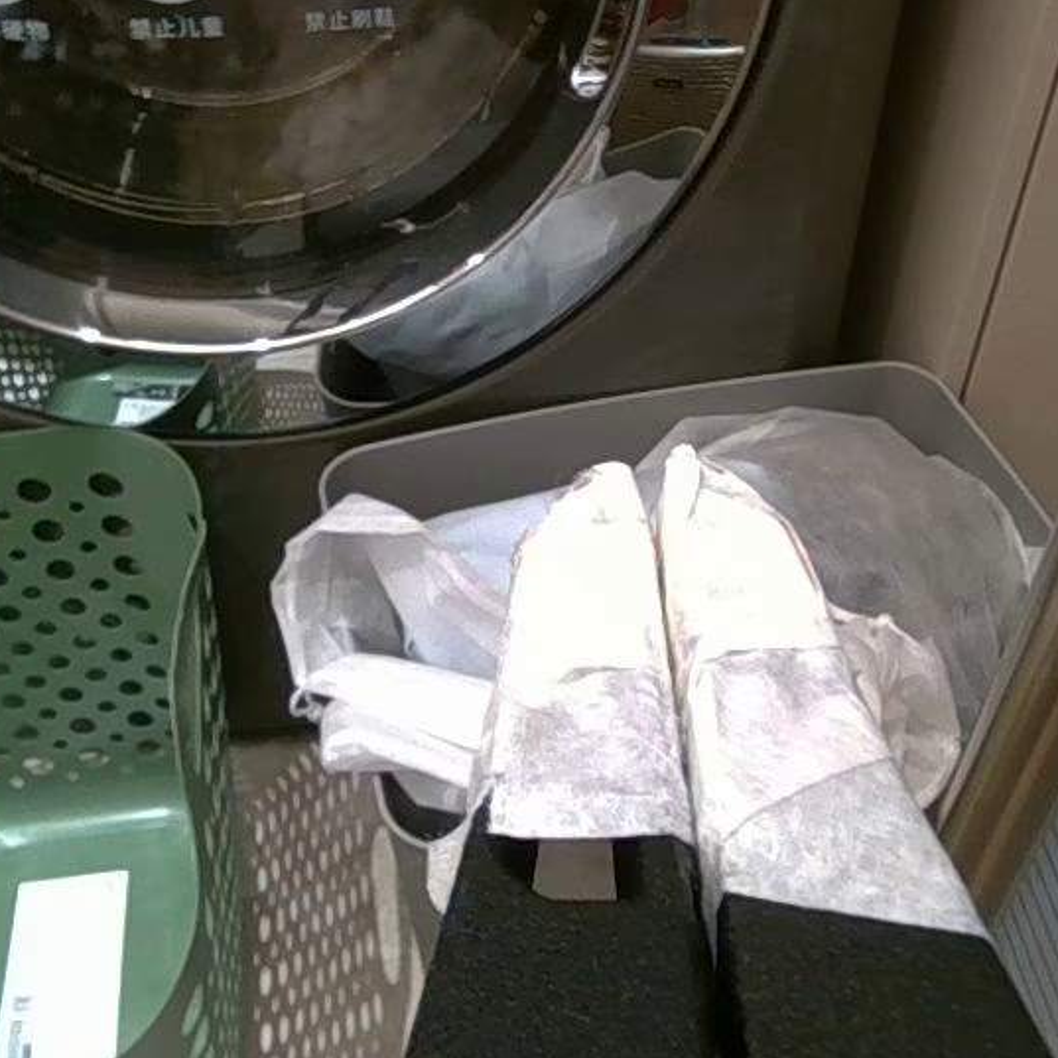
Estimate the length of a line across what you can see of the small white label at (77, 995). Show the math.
Physical size ≈ 7.4 cm
Opposite edges: (2, 990), (120, 998)
Size in pixels = √((120 − 2)² + (998 − 990)²) = 118 px
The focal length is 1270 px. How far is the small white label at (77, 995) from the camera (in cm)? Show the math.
Depth = focal length × physical size / size in pixels = 1270 × 7.4 / 118 = 79.6 cm
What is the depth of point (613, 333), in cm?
68.9
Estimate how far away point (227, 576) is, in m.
0.80
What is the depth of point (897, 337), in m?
0.74
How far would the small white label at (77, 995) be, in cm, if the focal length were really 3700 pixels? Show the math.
Depth = focal length × physical size / size in pixels = 3700 × 7.4 / 118 = 232.0 cm
